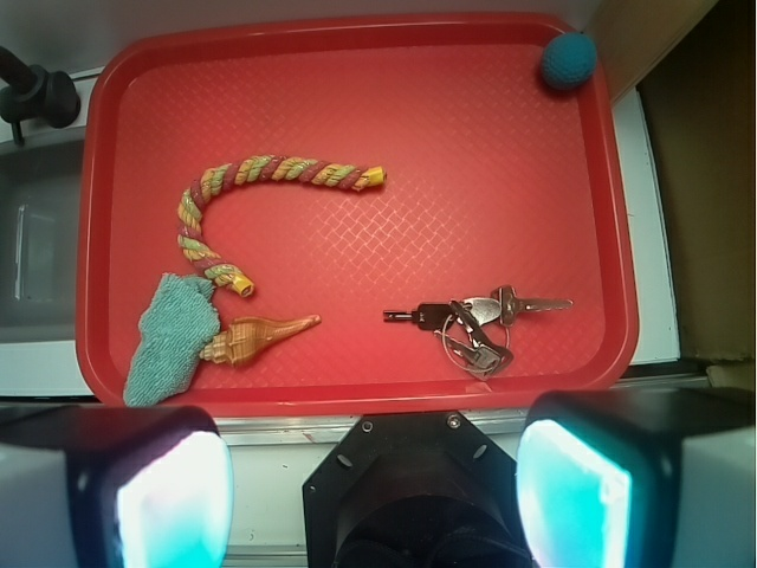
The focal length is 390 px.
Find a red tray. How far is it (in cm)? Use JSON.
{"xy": [354, 399], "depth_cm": 28.7}
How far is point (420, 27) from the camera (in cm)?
31.7
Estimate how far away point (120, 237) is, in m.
0.32
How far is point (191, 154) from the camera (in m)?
0.33
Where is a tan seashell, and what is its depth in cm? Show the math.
Pixel: (254, 337)
Edge pixels: (249, 318), (266, 348)
Apparent size = sqrt((266 - 249)**2 + (348 - 318)**2) = 34 px
Physical size ~ 2.6 cm
Depth = focal length * physical size / apparent size = 390 * 2.6 / 34 = 29.8 cm
